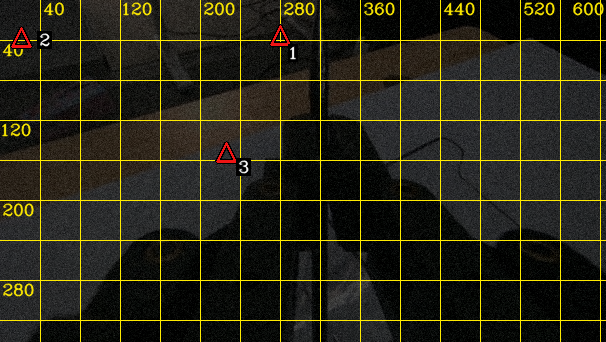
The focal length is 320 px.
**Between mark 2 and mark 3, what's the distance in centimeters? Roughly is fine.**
About 147 centimetres

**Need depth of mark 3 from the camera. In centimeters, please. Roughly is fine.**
About 29 centimetres

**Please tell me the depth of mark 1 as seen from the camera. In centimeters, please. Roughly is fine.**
About 180 centimetres

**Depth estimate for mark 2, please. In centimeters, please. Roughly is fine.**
About 122 centimetres

